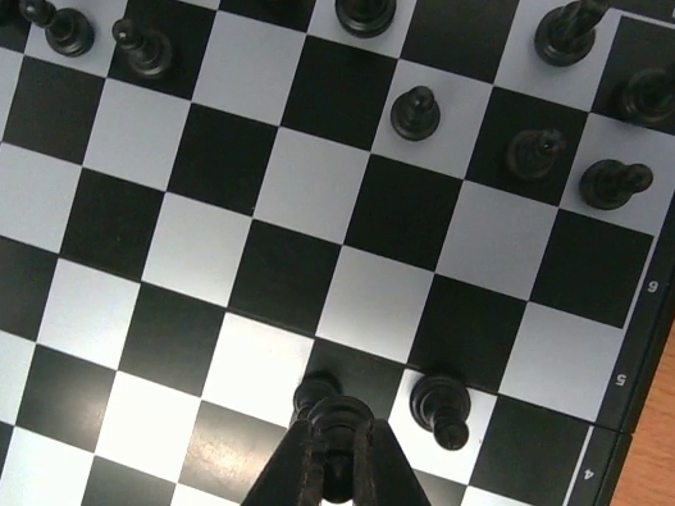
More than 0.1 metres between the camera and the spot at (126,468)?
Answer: Yes
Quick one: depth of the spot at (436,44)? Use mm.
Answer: ~164 millimetres
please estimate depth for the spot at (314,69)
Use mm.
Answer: ~167 millimetres
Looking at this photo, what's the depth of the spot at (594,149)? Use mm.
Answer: ~160 millimetres
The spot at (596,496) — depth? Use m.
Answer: ~0.162 metres
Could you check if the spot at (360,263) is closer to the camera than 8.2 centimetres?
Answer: No
